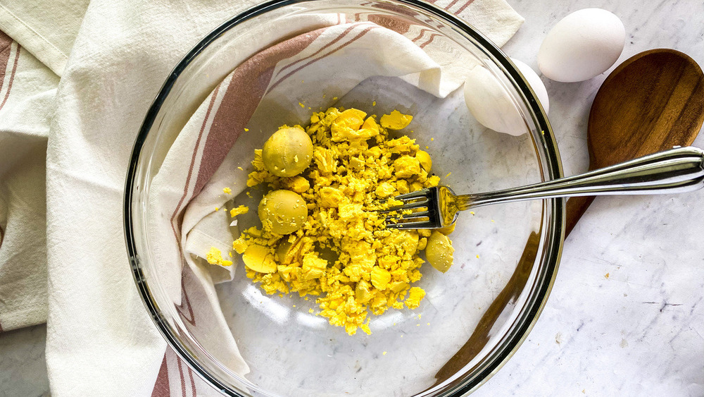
- Tell me how far into the scene the fork tines sits, measured from the camera. Use cm.
- Seen from the camera, the fork tines lies at a depth of 32.0 cm.
- Give me the depth of the whole egg yolk sphere at <287, 151>. Use cm.
- The whole egg yolk sphere at <287, 151> sits 30.7 cm from the camera.
- Let me know the depth of the white eggshell at <581, 46>. Use cm.
- From where the picture was taken, the white eggshell at <581, 46> is about 31.3 cm away.
- Find the depth of the spot at <446, 245>. Use cm.
- The z-distance from the camera to the spot at <446, 245> is 33.1 cm.
- Depth of the white egg at <499, 99> from the viewer? Use cm.
- Along the camera's viewing axis, the white egg at <499, 99> is 31.0 cm out.
- What's the depth of the spot at <31, 298> in this frame? Use cm.
- Seen from the camera, the spot at <31, 298> lies at a depth of 34.5 cm.
- How far is the white egg at <499, 99> away from the fork tines at <413, 211>? Use cm.
- The real-world distance between the white egg at <499, 99> and the fork tines at <413, 211> is approximately 8.0 cm.
